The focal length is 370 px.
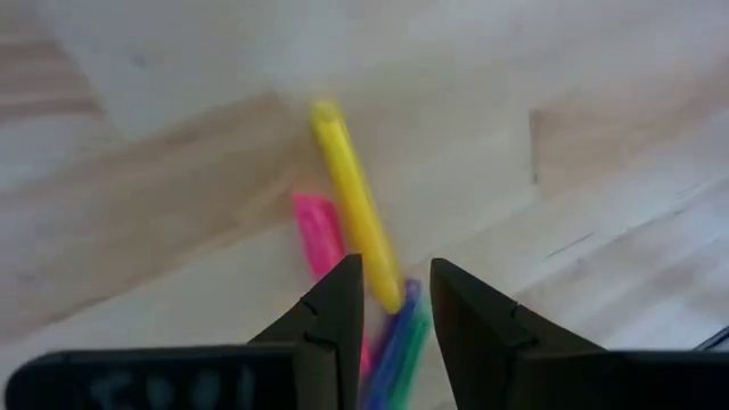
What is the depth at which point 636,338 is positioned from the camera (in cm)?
24.7

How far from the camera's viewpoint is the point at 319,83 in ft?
0.406

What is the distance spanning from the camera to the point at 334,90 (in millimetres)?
126

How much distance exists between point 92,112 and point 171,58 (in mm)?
27

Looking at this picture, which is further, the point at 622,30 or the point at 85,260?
the point at 622,30

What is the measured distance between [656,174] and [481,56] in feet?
0.437

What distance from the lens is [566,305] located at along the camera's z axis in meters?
0.209

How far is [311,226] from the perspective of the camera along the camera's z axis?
135mm

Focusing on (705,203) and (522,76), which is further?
(705,203)

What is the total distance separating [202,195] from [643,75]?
0.655 feet

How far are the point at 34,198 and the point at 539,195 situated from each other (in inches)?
7.53

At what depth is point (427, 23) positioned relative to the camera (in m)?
0.129

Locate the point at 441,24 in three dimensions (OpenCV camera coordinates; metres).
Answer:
(0.026, -0.066, 0.131)

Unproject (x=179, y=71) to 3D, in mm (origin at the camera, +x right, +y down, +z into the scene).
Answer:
(-56, -41, 109)

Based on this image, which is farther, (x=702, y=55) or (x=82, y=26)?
(x=702, y=55)

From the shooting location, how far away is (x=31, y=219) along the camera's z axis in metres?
0.109

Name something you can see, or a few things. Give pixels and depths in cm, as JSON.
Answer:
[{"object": "loose markers", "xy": [355, 232], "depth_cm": 14.2}]

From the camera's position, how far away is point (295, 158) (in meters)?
0.129
